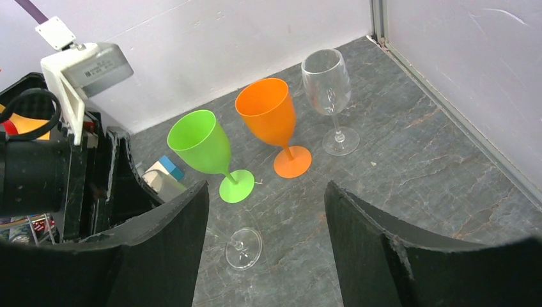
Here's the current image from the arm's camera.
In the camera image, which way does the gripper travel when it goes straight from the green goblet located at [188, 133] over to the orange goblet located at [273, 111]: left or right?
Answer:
right
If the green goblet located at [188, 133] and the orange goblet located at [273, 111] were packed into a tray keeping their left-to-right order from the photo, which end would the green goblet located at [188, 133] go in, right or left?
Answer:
left
